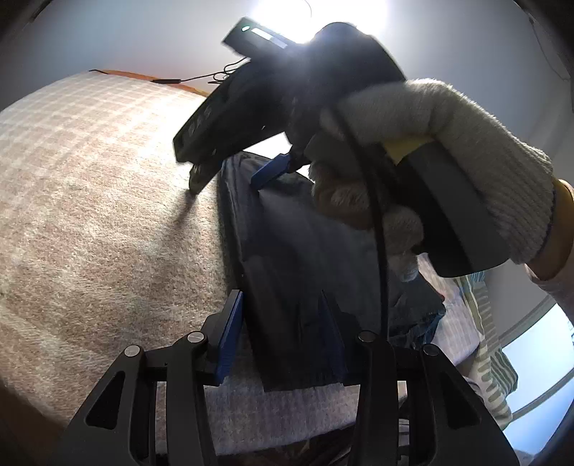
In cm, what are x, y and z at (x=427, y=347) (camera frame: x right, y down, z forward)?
(5.6, 4.3, 6.5)

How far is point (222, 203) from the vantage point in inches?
7.20

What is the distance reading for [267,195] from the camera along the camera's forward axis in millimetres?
213

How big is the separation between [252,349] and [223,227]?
9.3 cm

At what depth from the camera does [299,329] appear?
130 millimetres

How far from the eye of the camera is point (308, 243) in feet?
0.632

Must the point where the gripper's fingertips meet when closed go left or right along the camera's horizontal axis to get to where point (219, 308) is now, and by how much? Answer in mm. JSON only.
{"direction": "left", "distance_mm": 37}

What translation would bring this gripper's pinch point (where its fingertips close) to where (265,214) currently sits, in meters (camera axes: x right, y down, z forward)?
(-0.016, -0.055, 0.062)

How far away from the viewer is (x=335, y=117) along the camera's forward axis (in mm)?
70

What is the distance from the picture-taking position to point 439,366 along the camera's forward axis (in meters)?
0.053

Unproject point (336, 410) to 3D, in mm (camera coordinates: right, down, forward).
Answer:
(36, 119, 113)

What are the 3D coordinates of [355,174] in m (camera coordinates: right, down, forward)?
(0.028, -0.024, 0.079)

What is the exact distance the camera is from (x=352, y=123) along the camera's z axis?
2.63 inches

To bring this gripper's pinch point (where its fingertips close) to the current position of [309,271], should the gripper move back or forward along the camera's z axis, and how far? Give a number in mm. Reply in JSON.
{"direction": "forward", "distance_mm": 40}

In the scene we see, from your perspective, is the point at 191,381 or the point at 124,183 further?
the point at 124,183

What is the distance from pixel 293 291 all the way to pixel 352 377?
0.090 metres

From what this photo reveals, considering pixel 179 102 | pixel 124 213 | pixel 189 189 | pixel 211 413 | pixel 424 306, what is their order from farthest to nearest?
pixel 179 102
pixel 424 306
pixel 189 189
pixel 124 213
pixel 211 413

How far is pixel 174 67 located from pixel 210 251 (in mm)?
521

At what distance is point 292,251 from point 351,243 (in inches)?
3.09

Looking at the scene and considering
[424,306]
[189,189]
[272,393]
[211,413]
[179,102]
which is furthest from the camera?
[179,102]

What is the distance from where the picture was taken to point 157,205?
144mm

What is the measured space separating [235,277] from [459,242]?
126mm

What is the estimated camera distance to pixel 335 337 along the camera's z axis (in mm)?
81

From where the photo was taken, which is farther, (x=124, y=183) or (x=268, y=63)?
(x=124, y=183)

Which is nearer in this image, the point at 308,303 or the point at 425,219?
the point at 425,219

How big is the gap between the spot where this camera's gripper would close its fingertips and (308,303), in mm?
27

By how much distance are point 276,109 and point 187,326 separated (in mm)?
116
